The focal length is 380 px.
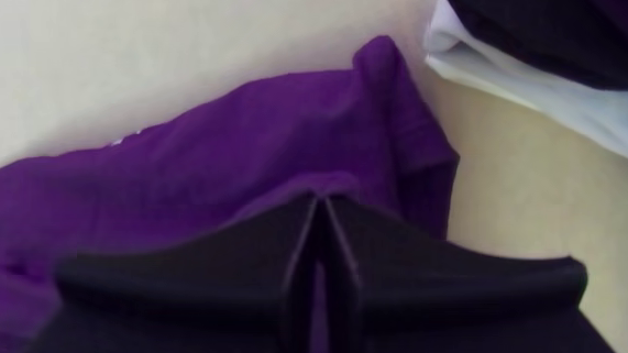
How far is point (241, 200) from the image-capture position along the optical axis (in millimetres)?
183

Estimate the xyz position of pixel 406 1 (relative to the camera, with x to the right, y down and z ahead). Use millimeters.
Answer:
(45, -83, 165)

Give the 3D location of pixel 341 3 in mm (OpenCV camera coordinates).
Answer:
(13, -83, 169)

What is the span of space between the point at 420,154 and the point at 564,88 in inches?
2.76

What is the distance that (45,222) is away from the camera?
0.211 metres

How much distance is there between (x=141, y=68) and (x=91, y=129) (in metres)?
0.054

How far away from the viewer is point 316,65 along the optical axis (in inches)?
7.03

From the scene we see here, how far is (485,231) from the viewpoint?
19.0 centimetres

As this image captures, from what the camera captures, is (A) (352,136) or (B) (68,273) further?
(A) (352,136)

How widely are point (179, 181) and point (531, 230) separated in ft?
0.630

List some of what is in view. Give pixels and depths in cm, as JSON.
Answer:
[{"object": "shirt", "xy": [237, 139], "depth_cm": 17.6}]

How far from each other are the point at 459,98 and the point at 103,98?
0.199 metres

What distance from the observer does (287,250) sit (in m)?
0.062

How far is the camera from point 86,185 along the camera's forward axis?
0.197 m

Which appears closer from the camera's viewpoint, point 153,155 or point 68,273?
point 68,273

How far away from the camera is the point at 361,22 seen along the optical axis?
0.170 meters

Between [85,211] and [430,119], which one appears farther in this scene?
[85,211]

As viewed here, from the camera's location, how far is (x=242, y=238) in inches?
2.58
